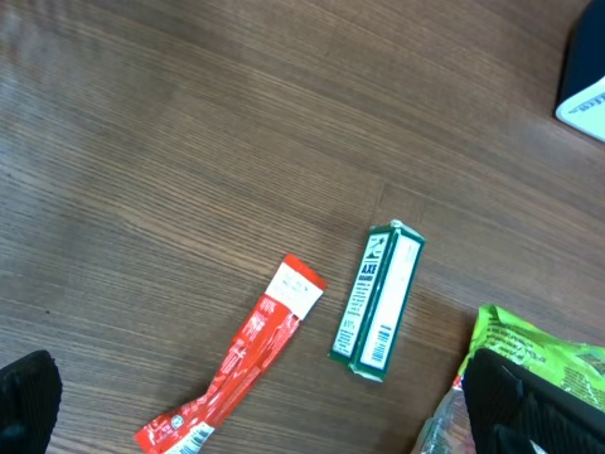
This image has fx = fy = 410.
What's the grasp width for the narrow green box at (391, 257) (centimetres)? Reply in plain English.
For the narrow green box at (391, 257), the width is 3.5 cm.

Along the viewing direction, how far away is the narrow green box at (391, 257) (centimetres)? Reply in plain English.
Along the camera's viewing axis, the narrow green box at (391, 257) is 26.2 cm out.

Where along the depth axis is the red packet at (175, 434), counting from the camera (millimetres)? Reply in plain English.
In camera coordinates, the red packet at (175, 434) has a depth of 238 mm.

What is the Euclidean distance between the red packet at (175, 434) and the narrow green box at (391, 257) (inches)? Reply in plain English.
The distance separating the red packet at (175, 434) and the narrow green box at (391, 257) is roughly 6.7 in.

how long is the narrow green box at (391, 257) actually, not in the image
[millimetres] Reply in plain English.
Along its longest axis, the narrow green box at (391, 257) measures 99 mm.

